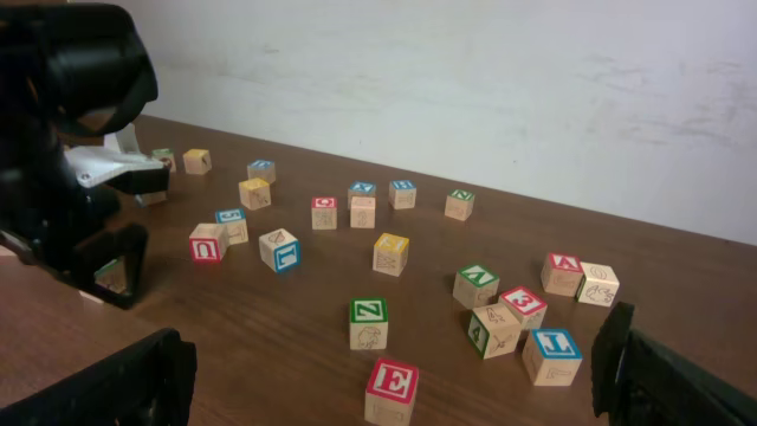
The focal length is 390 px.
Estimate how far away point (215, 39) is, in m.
0.730
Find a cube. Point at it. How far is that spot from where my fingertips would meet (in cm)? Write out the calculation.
Where the fingertips would meet: at (374, 352), depth ~ 9.5 cm
Cube: at (552, 356), depth ~ 28.3 cm
Forward = object depth - fingertip depth = 28.3 - 9.5 = 18.8 cm
Right of the fingertips ~ 13.2 cm
Down from the fingertips ~ 7.3 cm
Distance = sqrt(forward**2 + right**2 + down**2) = sqrt(18.8**2 + 13.2**2 + 7.3**2) = 24.1 cm
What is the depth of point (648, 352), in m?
0.075
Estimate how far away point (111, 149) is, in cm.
33.1
